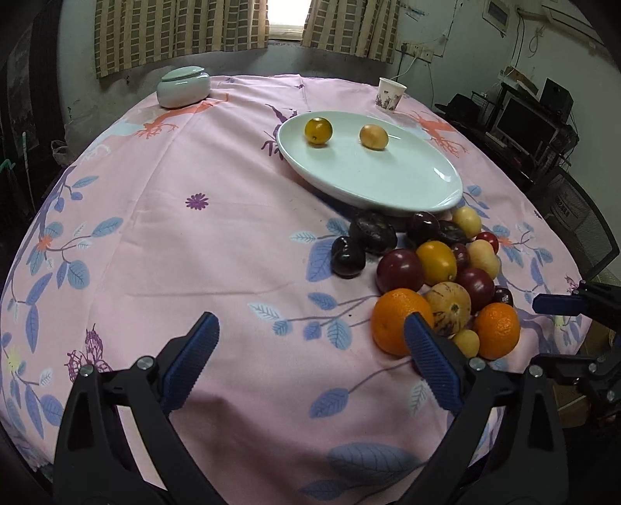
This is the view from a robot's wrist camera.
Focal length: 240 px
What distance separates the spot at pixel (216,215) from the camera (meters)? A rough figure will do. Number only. 0.21
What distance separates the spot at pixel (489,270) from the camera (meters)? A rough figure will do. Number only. 0.18
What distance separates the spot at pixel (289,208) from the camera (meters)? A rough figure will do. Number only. 0.23
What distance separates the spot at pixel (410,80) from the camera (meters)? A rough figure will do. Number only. 1.04
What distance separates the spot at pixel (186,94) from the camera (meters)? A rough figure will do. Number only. 0.40
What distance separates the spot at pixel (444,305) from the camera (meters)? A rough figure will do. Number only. 0.15
